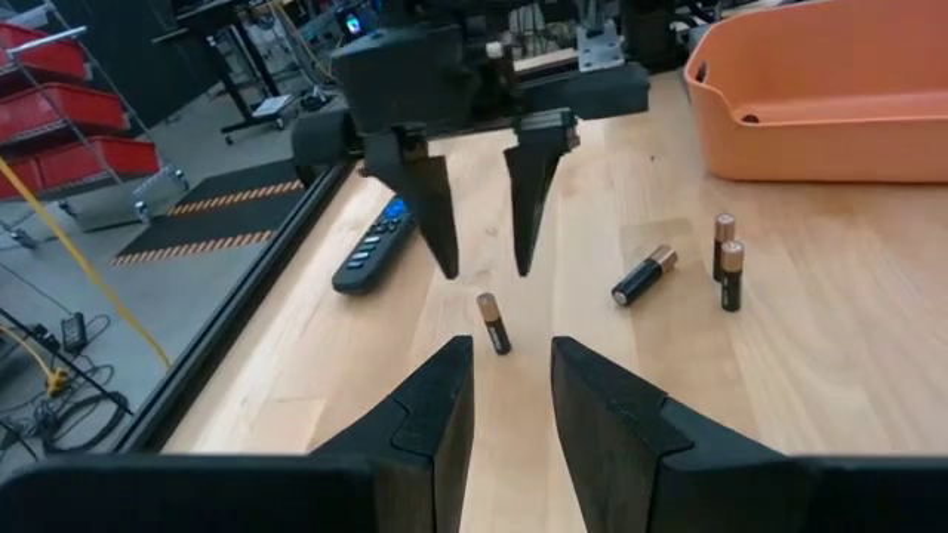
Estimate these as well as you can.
The side-to-side move that centers the gripper on the black remote at (371, 252) is 9.6cm left.
